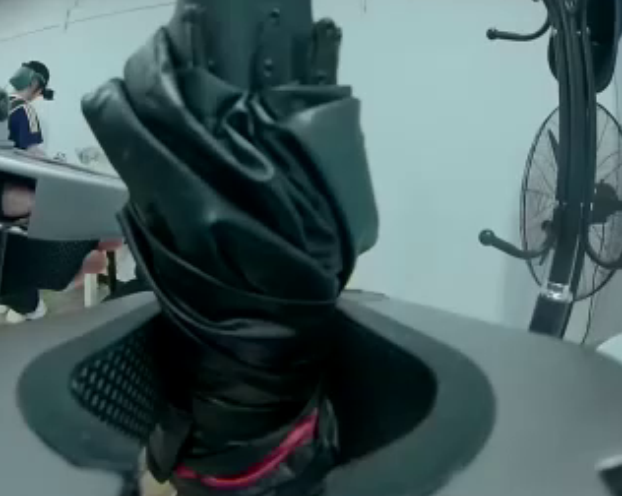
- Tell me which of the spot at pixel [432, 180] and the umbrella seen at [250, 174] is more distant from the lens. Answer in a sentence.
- Between the umbrella seen at [250, 174] and the spot at pixel [432, 180], the one that lies farther from the camera is the spot at pixel [432, 180].
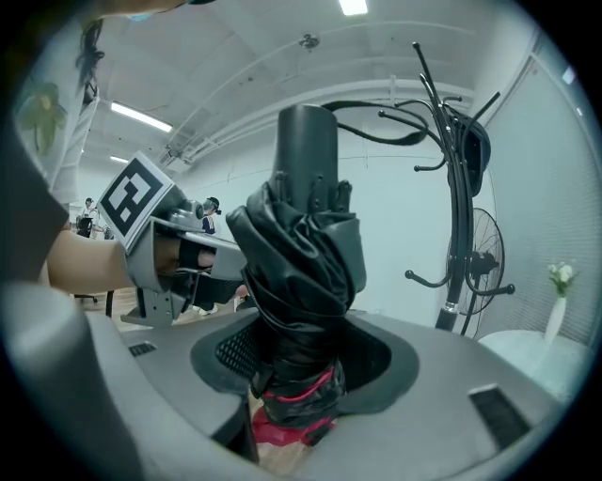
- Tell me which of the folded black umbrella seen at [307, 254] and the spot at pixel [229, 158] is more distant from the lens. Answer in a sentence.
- Between the spot at pixel [229, 158] and the folded black umbrella seen at [307, 254], the one that lies farther from the camera is the spot at pixel [229, 158].
